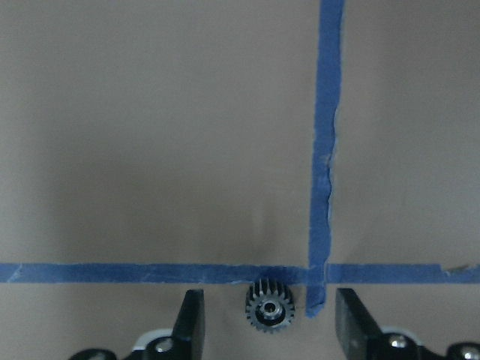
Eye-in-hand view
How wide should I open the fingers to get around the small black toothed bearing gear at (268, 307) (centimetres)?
2.2 centimetres.
